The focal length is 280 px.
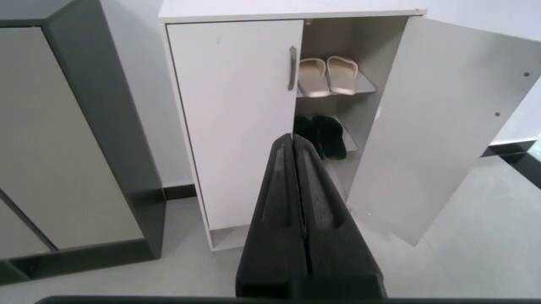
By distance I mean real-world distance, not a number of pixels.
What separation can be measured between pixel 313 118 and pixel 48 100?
787mm

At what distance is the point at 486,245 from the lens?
3.775ft

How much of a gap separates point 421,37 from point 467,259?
951 millimetres

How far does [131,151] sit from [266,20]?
0.59 metres

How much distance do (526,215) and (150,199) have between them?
1620mm

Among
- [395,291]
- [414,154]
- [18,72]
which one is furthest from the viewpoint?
[395,291]

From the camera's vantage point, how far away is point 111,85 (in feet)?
2.50

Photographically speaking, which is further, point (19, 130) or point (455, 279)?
point (455, 279)

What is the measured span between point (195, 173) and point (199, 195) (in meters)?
0.10

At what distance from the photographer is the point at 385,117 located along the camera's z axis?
2.536ft

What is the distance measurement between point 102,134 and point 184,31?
0.34 m

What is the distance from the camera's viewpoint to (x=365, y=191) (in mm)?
962

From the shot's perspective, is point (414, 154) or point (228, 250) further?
point (228, 250)

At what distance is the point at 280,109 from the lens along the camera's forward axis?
2.293ft

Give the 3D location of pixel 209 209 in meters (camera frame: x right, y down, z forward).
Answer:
(-0.190, 0.173, 0.909)

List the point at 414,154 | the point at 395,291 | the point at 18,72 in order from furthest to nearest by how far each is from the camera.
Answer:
the point at 395,291 > the point at 414,154 > the point at 18,72

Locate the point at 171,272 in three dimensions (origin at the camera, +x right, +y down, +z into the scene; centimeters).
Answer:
(-36.0, 43.3, 104.4)

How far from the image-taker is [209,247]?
1.12 metres

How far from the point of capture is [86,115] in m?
0.62

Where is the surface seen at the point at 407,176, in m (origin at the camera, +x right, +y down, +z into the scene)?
(0.406, 0.057, 0.807)

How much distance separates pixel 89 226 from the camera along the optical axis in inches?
33.98

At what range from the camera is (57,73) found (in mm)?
543
